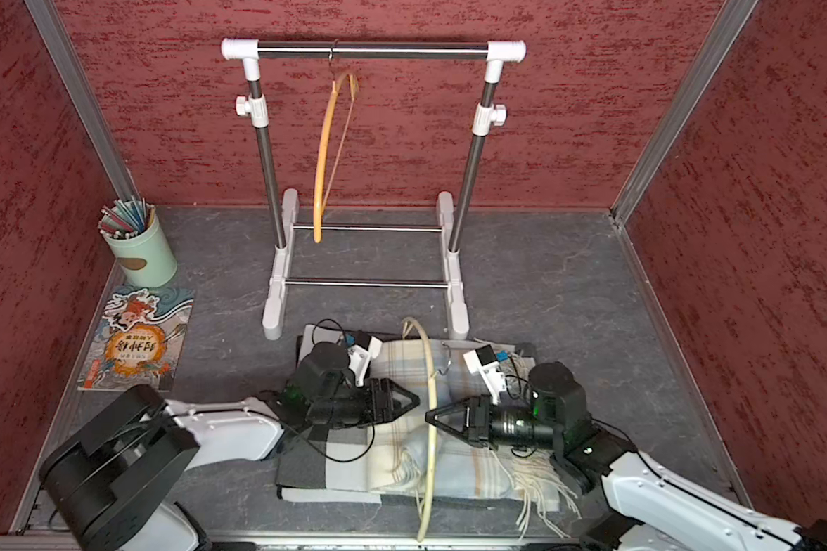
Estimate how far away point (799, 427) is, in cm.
77.6
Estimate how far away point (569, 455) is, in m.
0.649
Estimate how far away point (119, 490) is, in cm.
44.3
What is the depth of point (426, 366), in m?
0.818
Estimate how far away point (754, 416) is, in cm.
86.6
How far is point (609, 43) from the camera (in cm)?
94.3
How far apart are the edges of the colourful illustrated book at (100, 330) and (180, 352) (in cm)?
16.8
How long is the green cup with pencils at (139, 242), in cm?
19.3
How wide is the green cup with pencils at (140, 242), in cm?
11.3
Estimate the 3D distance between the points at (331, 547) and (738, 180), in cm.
92.7
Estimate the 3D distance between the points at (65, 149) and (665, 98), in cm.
119.8
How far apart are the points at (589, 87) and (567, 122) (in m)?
0.084
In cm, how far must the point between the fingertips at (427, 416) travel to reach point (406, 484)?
11.3
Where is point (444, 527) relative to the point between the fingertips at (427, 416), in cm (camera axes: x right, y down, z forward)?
2.9, 17.9, 1.5
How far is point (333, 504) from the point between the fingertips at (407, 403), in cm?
20.0
